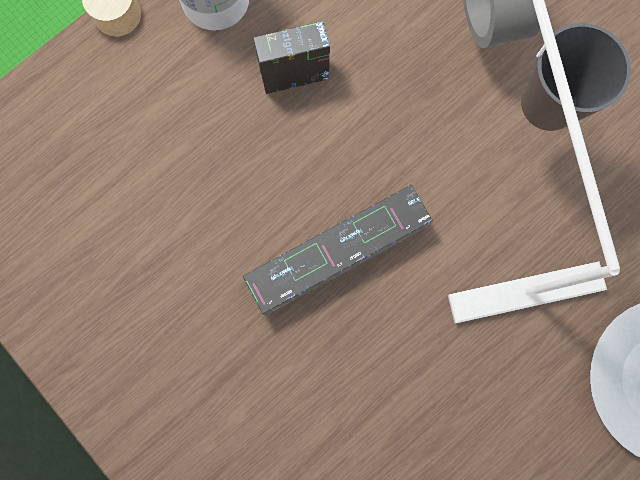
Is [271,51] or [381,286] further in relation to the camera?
[381,286]

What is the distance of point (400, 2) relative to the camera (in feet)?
2.57

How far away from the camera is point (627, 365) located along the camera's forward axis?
2.367ft

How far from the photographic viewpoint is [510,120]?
764mm

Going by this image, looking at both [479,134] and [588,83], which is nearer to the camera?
[588,83]

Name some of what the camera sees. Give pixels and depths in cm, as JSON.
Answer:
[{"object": "cup", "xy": [585, 73], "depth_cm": 62.1}]

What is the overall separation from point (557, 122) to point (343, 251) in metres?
0.23

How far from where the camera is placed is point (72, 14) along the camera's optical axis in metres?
1.57

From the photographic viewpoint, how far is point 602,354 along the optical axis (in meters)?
0.71

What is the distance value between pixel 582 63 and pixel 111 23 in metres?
0.47

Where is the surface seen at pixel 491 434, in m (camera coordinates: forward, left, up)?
(0.715, -0.174, -0.197)

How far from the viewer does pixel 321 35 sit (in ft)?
2.25

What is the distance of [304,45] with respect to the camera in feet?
2.25

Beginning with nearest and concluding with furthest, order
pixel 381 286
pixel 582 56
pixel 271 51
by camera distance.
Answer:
pixel 582 56 → pixel 271 51 → pixel 381 286

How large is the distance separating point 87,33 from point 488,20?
1.419 feet

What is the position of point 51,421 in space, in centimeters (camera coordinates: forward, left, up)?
(101.9, 38.7, -26.2)

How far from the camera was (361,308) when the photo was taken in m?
0.73

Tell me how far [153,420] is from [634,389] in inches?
19.27
